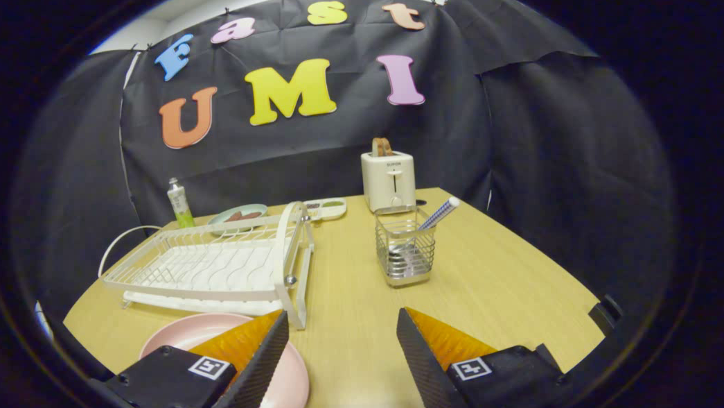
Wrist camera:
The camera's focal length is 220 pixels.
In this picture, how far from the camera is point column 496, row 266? About 31.4 cm
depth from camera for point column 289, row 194 About 82.2 cm
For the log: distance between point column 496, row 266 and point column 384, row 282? About 19.8 cm
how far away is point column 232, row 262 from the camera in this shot About 38.4 cm
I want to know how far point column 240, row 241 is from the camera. About 44.6 cm
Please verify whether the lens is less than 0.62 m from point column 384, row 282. Yes
